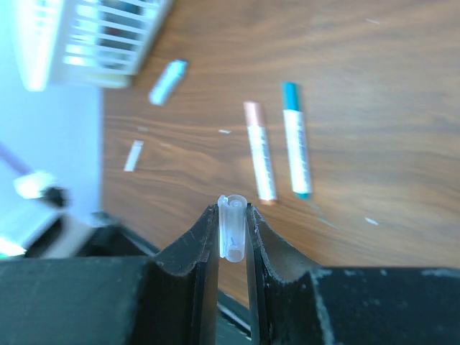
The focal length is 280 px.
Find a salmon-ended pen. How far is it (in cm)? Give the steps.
Location: (253, 109)
Edge pixels: (251, 101), (268, 204)
Span in pixels = sqrt((268 - 251)**2 + (204 - 101)**2) = 104 px
True span ~ 12.2 cm
Distance from the camera = focal length * true span / span in pixels = 280 * 12.2 / 104 = 32.8 cm
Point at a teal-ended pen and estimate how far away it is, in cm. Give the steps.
Location: (295, 127)
Edge pixels: (289, 82), (303, 198)
Span in pixels = sqrt((303 - 289)**2 + (198 - 82)**2) = 117 px
True span ~ 12.2 cm
Distance from the camera = focal length * true span / span in pixels = 280 * 12.2 / 117 = 29.2 cm
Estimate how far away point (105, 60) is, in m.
0.467
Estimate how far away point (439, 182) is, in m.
0.215
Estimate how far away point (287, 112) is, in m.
0.300
